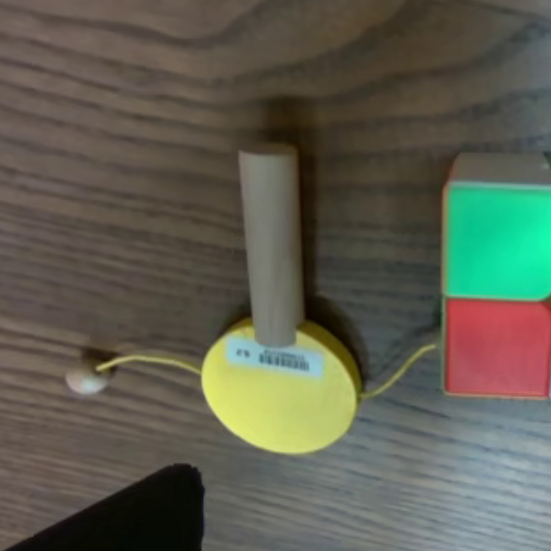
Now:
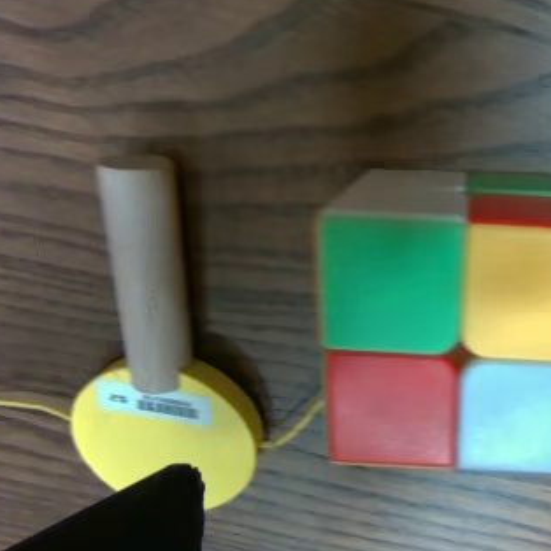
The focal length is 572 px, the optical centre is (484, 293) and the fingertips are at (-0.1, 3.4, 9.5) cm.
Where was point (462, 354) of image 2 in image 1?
out of view
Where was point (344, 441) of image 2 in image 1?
[457, 375]
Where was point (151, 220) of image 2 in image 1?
[280, 198]
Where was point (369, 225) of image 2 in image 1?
[485, 194]
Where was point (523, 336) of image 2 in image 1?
out of view
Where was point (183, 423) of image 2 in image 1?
[296, 375]
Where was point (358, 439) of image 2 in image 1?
[469, 373]
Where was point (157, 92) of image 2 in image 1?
[281, 90]
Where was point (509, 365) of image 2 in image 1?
out of view
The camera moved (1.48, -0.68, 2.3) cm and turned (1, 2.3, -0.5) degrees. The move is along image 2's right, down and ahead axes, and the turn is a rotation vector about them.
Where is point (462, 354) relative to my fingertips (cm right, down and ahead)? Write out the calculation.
Match in image 1: out of view, so can't triangulate
Depth by eye ≈ 10.0 cm
Right of the camera = (x - centre x) * depth / focal length = (462 - 484) * 10.0 / 572 = -0.4 cm
Down from the camera = (y - centre y) * depth / focal length = (354 - 293) * 10.0 / 572 = 1.1 cm
From the fingertips = (right, down, depth) - fingertips = (-0.4, 1.1, 10.0) - (-0.1, 3.4, 9.5) = (-0.3, -2.3, 0.5) cm
Between the fingers? no
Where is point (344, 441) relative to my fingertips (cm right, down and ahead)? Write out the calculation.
Match in image 1: (457, 375)
Lens distortion: small
Corrected for the turn = (457, 375) rotated by (-1, -2.3, 0.5) degrees = (433, 385)
Shift in x = 433 - 344 = 89 px
Pixels from centre = 433 - 484 = -51 px
Depth = (focal length * move right - pixels from centre * move ahead) / shift = (572 * 1.48 - (-51) * 2.3) / 89 = (846.56 - (-117.3)) / 89 = 963.86 / 89 = 10.8 cm
Right of the camera = (x - centre x) * depth / focal length = (344 - 484) * 10.8 / 572 = -2.6 cm
Down from the camera = (y - centre y) * depth / focal length = (441 - 293) * 10.8 / 572 = 2.8 cm
From the fingertips = (right, down, depth) - fingertips = (-2.6, 2.8, 10.8) - (-0.1, 3.4, 9.5) = (-2.5, -0.6, 1.3) cm
Between the fingers? maybe
